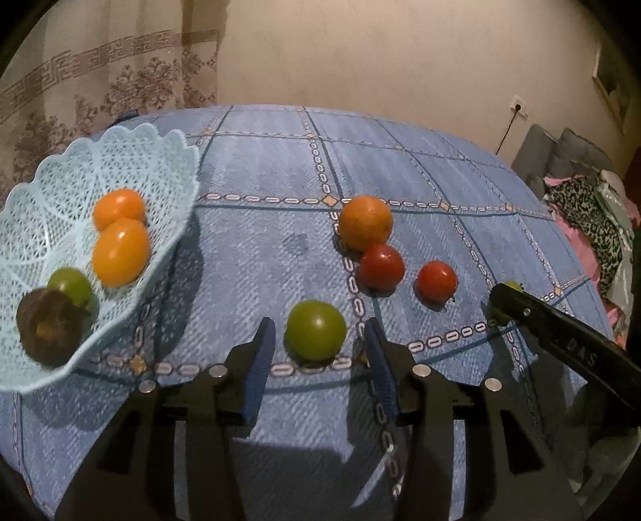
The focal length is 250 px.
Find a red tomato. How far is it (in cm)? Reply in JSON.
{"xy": [381, 270], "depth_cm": 14.2}
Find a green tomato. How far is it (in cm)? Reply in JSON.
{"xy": [317, 328], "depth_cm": 10.8}
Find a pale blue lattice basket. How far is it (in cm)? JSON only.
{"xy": [156, 172], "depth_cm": 15.1}
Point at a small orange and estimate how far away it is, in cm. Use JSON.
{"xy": [121, 252], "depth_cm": 10.4}
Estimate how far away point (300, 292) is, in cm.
14.5
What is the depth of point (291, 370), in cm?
11.6
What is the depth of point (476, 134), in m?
1.004
